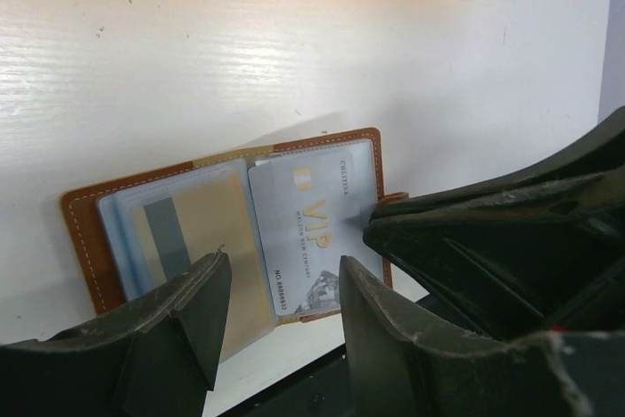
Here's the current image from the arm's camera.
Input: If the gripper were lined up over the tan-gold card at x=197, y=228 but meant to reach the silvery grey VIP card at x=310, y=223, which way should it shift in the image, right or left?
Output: Right
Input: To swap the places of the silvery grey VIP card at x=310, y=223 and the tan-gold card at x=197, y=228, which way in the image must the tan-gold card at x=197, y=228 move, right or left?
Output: Right
